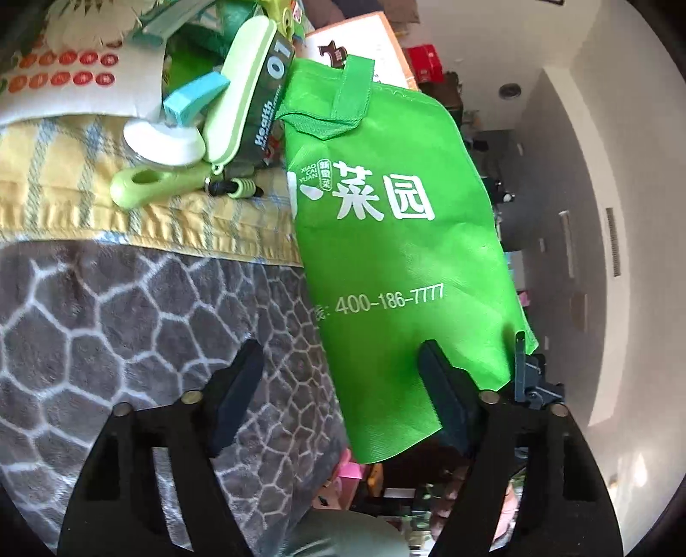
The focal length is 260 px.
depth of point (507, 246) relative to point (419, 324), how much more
391.1 cm
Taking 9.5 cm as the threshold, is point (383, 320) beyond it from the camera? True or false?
true
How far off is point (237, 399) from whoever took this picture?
8.3 cm
